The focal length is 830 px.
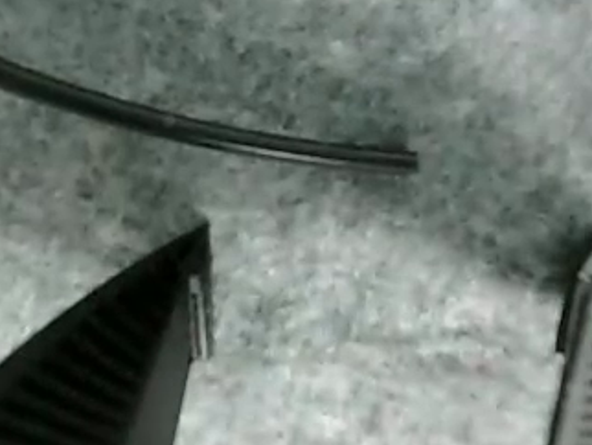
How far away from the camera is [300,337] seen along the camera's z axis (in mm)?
123

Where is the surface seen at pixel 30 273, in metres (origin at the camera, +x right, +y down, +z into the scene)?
(-0.038, 0.007, 0.118)

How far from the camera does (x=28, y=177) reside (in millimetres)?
112

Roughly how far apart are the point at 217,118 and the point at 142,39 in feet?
0.048

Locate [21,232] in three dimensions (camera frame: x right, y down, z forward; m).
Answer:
(-0.038, 0.001, 0.115)

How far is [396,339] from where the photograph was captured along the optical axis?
124 mm

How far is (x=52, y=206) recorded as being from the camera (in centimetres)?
11.4

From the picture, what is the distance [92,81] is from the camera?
10.8 cm

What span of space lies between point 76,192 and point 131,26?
0.024 m

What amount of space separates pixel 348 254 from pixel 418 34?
0.106ft

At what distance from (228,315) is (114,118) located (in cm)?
3.3

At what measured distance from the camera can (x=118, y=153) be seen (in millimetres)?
112

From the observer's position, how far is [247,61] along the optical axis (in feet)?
0.354

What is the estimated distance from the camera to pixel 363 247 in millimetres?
118

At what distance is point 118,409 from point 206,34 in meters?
0.047

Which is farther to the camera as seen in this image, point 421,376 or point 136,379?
point 421,376

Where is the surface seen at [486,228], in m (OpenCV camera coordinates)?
(0.027, 0.001, 0.118)

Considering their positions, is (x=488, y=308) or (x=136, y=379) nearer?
(x=136, y=379)

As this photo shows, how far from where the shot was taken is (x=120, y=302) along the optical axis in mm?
107

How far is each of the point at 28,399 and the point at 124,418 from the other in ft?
0.035
